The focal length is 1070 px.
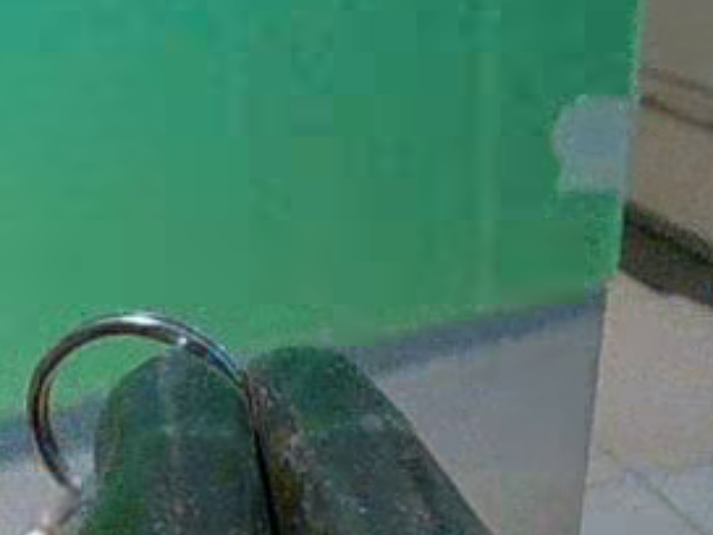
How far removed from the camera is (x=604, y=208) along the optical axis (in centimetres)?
56.8

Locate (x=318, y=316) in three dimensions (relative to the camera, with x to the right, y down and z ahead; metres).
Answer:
(-0.020, 0.025, 0.532)

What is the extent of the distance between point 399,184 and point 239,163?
81 millimetres

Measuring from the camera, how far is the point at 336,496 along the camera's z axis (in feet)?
0.23

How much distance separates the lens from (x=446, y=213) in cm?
53.5

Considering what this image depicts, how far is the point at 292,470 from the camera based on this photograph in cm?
7.6

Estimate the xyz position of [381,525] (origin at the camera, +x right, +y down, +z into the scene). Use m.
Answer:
(0.001, 0.016, 0.067)

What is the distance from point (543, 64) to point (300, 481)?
1.533 feet

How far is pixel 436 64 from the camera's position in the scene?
49.9cm

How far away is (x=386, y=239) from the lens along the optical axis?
529 millimetres

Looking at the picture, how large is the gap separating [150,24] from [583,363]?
12.15 inches

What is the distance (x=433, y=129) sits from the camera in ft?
1.68

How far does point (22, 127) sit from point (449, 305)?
0.773 ft

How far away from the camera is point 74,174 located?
45.6 cm

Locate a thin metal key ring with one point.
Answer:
(116, 321)
